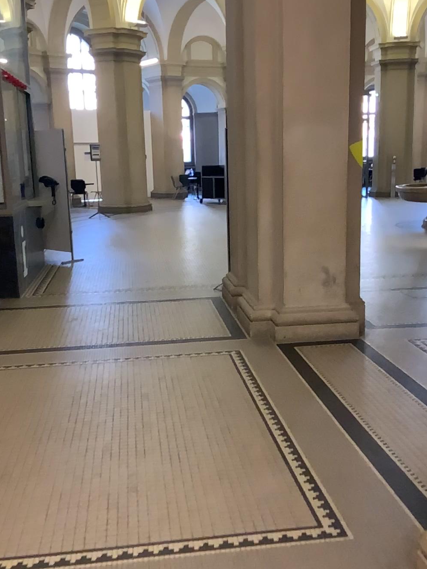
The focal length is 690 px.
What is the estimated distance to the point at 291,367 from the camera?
4.91 metres

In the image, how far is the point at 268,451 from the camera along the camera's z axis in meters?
3.56

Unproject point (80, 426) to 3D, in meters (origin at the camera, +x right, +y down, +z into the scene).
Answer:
(-0.76, 0.81, 3.98)

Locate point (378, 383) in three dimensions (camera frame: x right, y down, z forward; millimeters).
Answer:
(1094, 658, 4537)

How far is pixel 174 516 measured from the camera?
2961mm

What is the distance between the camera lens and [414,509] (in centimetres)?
295

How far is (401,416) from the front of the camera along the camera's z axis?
3982 millimetres

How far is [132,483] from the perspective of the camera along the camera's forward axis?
326 centimetres

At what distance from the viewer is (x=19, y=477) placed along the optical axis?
3.36 metres

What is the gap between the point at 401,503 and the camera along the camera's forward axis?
301cm

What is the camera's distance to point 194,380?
15.3 feet
